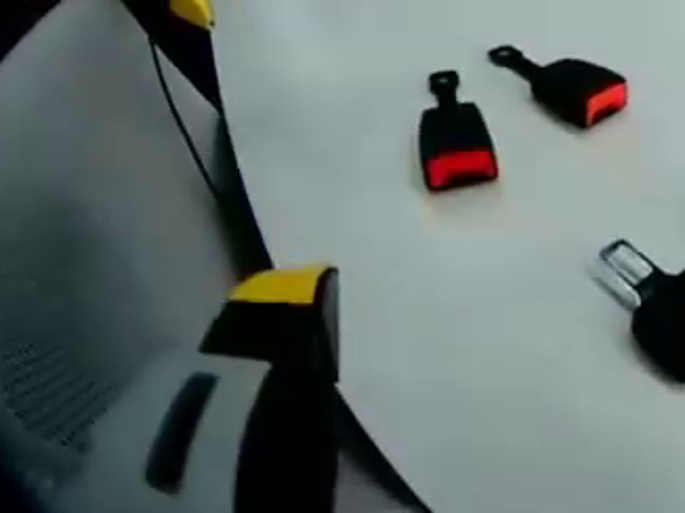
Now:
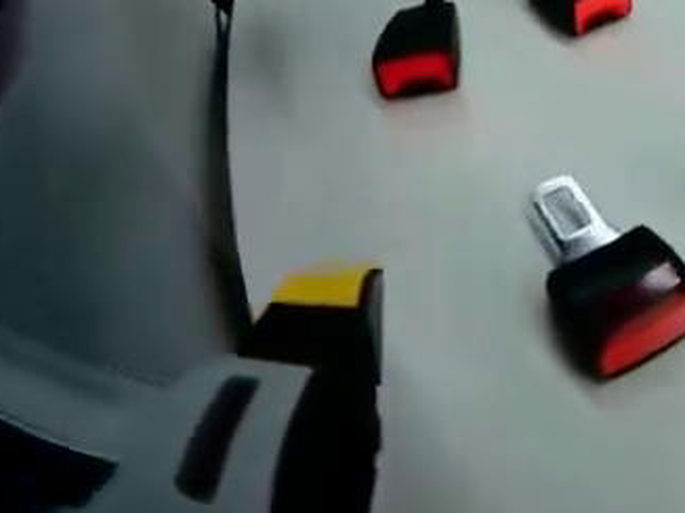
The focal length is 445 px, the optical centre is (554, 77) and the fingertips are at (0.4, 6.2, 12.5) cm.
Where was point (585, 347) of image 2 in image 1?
[671, 359]
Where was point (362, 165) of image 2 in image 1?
[427, 249]
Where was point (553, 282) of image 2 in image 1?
[640, 313]
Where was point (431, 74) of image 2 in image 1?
[476, 167]
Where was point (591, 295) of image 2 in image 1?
[672, 316]
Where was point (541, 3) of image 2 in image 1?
[547, 100]
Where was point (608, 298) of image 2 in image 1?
[684, 317]
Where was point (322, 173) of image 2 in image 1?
[388, 260]
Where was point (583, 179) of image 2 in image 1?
[627, 240]
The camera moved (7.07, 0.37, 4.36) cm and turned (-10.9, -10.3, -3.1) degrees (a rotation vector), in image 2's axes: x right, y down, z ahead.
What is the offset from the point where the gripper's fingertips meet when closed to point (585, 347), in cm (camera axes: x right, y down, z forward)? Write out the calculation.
In image 1: (671, 359)
Lens distortion: too large to triangulate
Depth by eye ≈ 13.5 cm
Right of the camera ≈ 1.1 cm
Down from the camera ≈ 9.5 cm
Offset = (right, down, depth) - fingertips = (1.1, 9.5, 13.5) - (0.4, 6.2, 12.5) = (0.7, 3.3, 1.0) cm
If I closed now, would that point be between the fingertips? no
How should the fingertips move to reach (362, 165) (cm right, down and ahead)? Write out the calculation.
In image 1: (427, 249)
Lens distortion: large, but it mostly cancels out here
Corrected for the turn = (427, 249) rotated by (10.9, 10.3, 3.1) degrees = (508, 149)
Shift in x = 508 - 362 = 146 px
Pixels from centre = 508 - 554 = -46 px
Depth = (focal length · move right - pixels from centre · move ahead) / shift = (445 · 7.07 - (-46) · 4.36) / 146 = (3146.15 - (-200.56)) / 146 = 3346.71 / 146 = 22.9 cm
Right of the camera ≈ -10.7 cm
Down from the camera ≈ 4.9 cm
Offset = (right, down, depth) - fingertips = (-10.7, 4.9, 22.9) - (0.4, 6.2, 12.5) = (-11.1, -1.3, 10.4) cm
If I closed now, would that point be between the fingertips? no
